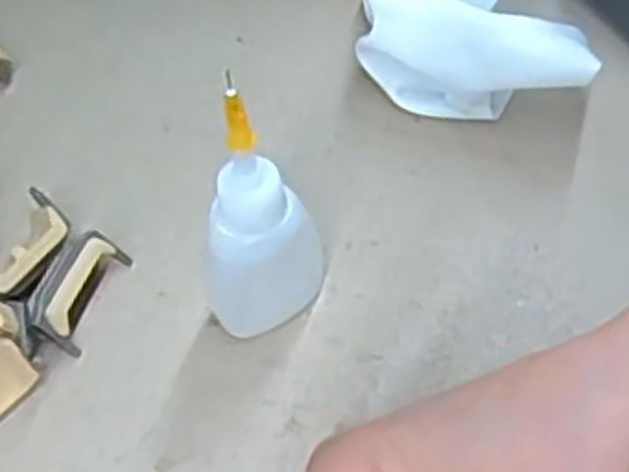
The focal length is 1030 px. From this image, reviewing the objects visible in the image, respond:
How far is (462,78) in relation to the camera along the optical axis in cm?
32.9

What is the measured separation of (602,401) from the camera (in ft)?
0.71

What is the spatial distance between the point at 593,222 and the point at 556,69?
0.05 metres

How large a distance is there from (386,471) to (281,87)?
181 millimetres

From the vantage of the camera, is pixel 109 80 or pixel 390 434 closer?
pixel 390 434

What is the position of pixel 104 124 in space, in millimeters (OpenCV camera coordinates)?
(-72, -38, 359)

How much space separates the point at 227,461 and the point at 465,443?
91 millimetres

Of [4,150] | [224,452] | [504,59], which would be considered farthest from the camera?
[4,150]

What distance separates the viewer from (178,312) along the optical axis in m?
0.31

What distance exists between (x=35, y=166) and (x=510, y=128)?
15.9cm

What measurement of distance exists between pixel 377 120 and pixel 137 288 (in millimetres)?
99

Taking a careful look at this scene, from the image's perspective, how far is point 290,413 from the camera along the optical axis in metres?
0.29

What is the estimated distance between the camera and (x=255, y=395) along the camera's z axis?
0.30 m

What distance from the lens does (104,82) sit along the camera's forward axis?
0.37 metres

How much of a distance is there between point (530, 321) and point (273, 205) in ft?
0.30

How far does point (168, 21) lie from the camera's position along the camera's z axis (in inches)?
14.99

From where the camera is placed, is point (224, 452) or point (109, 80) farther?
point (109, 80)

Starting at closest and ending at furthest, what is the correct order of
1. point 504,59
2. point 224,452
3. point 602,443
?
point 602,443 → point 224,452 → point 504,59

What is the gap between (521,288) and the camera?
12.32 inches

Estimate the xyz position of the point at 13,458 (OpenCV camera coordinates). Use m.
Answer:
(-0.082, 0.061, 0.293)

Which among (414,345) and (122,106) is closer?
(414,345)

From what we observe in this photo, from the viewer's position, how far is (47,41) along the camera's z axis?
37.8 cm

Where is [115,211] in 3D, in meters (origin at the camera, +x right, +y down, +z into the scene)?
(-0.064, -0.008, 0.338)
